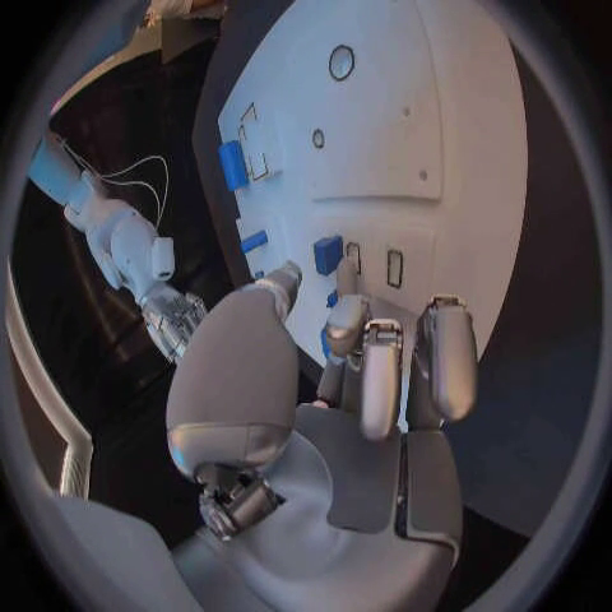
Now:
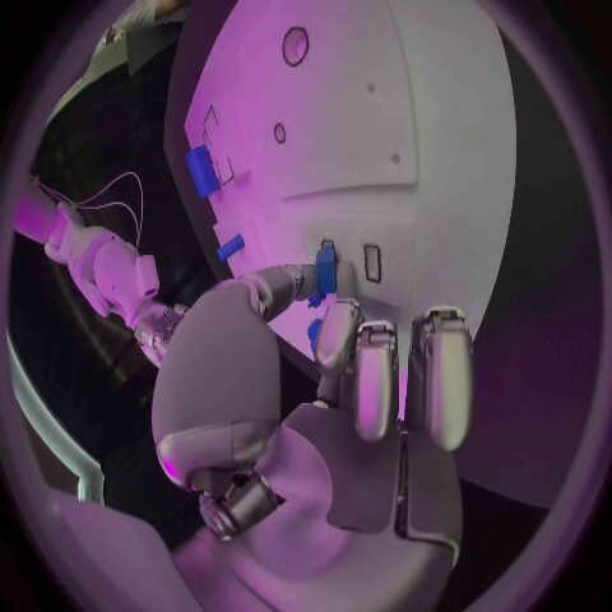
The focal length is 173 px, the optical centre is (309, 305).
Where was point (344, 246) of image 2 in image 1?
[369, 250]
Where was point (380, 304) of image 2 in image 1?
[396, 308]
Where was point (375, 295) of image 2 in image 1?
[393, 299]
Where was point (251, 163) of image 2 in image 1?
[285, 163]
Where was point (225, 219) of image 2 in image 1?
[249, 214]
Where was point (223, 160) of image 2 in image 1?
[258, 156]
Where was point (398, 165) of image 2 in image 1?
[425, 181]
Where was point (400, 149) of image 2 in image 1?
[428, 168]
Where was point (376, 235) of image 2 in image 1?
[400, 242]
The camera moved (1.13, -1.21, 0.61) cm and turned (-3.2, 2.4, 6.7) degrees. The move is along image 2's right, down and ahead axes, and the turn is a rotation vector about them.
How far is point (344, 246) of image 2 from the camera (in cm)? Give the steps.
In image 1: (369, 250)
Lens distortion: too large to triangulate
Depth by eye ≈ 12.4 cm
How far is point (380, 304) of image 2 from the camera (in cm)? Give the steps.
In image 1: (396, 308)
Lens distortion: too large to triangulate
Depth by eye ≈ 13.4 cm
